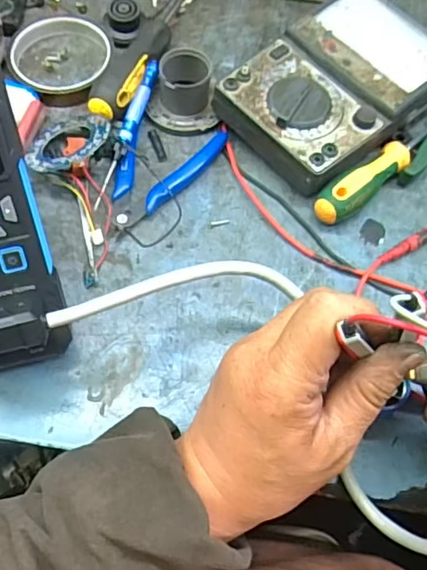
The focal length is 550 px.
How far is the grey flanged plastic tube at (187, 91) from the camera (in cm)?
43.7
